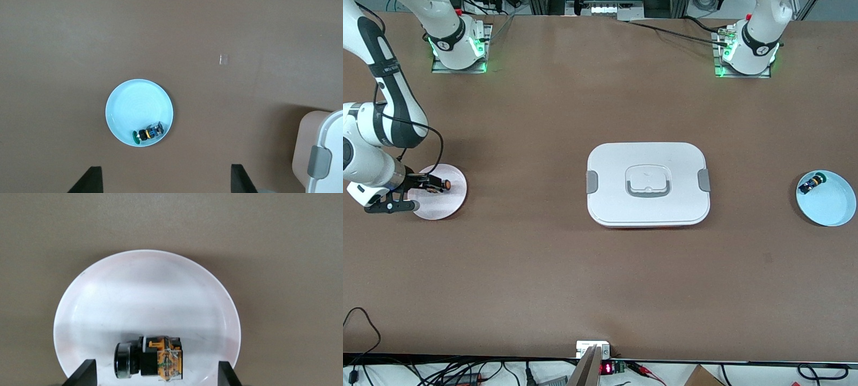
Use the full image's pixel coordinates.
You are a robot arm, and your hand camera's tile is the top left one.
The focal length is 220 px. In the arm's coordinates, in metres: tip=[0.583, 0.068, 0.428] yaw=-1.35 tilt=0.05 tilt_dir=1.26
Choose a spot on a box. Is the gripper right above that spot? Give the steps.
Box: at (335, 158)
Where the gripper would land: (185, 99)
Gap right in the image ≈ 0.307 m
Gap up in the image ≈ -0.107 m
Image right, in the arm's axes = (cos(yaw), sin(yaw)) = (cos(-1.35), sin(-1.35)) = (0.219, -0.976)
Image up, in the arm's axes = (-sin(yaw), cos(yaw)) = (0.976, 0.219)
Move = gap right × image right + gap up × image up = 0.307 × (0.219, -0.976) + (-0.107) × (0.976, 0.219) = (-0.037, -0.323) m
Goal = tip + move = (0.583, 0.068) + (-0.037, -0.323) = (0.546, -0.255) m
Distance to move = √((-0.037)² + (-0.323)²) = 0.325 m
Lined up (within 0.02 m)? 0.325 ≥ 0.02, so no
